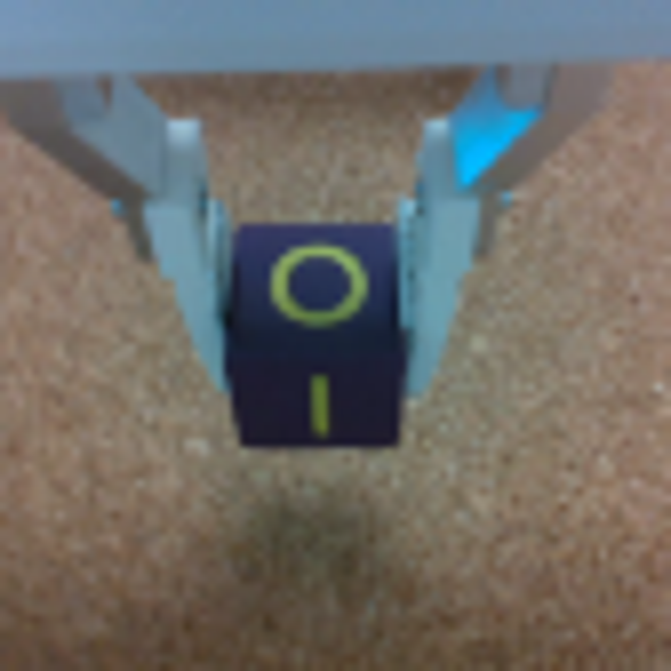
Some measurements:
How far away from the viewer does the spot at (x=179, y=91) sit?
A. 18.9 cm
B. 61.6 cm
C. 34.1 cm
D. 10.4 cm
C
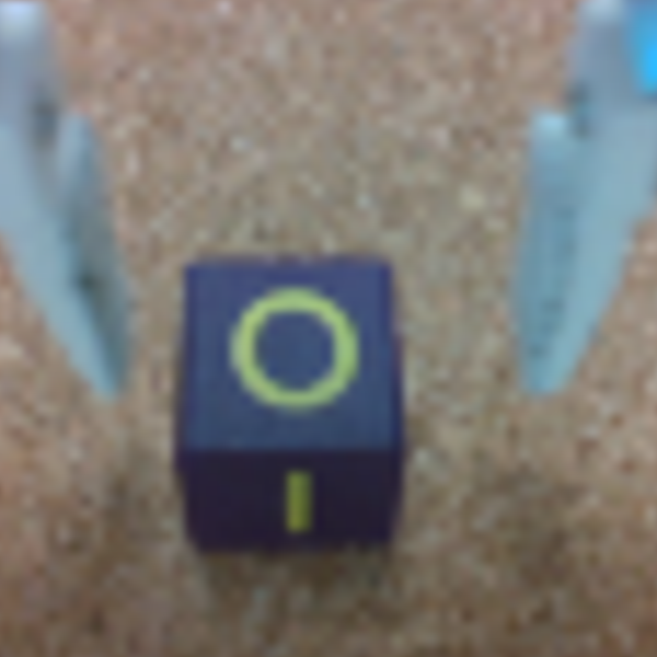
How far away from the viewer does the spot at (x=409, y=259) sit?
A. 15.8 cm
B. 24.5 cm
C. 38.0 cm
B
